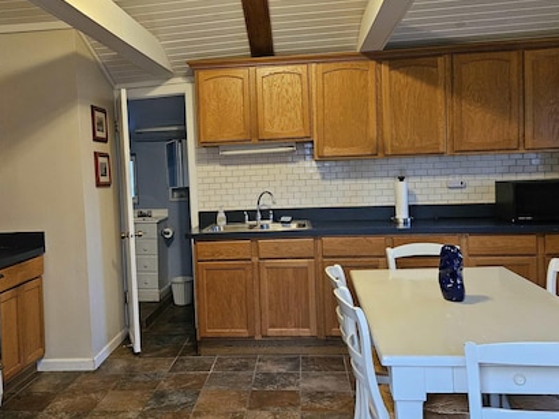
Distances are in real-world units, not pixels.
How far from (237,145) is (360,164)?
104cm

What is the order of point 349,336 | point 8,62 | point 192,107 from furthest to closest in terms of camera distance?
point 192,107 → point 8,62 → point 349,336

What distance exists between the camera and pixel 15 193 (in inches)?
142

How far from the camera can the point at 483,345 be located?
60.2 inches

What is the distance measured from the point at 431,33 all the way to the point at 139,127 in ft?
10.9

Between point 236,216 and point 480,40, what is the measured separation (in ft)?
7.86

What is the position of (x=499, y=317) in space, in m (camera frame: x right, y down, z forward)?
(0.84, 0.41, 2.10)

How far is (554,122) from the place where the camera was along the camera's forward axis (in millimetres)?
4018

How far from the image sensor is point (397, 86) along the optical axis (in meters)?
4.05

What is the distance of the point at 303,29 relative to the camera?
3.88 m

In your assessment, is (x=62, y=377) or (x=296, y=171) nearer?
(x=62, y=377)

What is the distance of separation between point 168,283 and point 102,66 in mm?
2535

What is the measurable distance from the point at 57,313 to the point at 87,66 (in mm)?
1831

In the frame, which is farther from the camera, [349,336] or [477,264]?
[477,264]

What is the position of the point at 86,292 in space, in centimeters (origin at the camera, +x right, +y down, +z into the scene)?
(-138, 59, 367)

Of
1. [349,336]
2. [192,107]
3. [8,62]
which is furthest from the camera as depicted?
[192,107]

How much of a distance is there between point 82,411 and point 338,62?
9.89 feet

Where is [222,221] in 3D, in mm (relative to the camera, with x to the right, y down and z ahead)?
(-475, 98, 4300)

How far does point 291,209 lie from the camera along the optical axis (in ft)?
14.7

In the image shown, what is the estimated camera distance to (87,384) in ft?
11.3

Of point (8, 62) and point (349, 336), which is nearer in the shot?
point (349, 336)

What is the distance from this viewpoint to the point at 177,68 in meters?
4.27

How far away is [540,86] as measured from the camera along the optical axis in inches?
158
